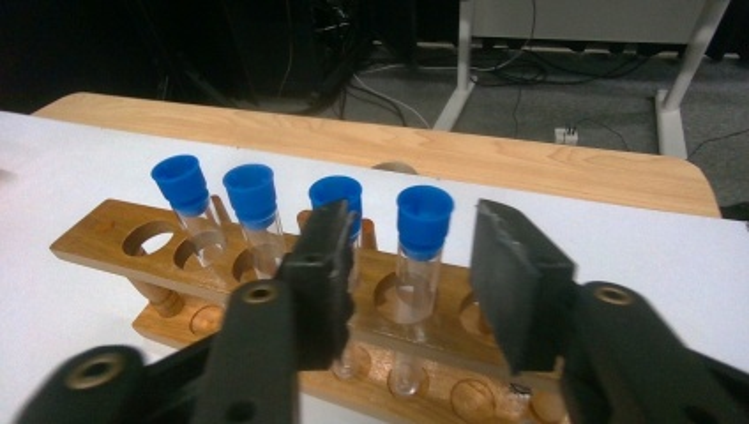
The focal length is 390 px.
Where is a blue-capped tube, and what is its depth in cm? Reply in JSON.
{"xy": [177, 177], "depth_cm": 13.4}
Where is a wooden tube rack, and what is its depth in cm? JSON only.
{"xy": [467, 394], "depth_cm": 17.5}
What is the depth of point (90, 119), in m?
0.510
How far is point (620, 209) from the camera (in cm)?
26.6
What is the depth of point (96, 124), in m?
0.498
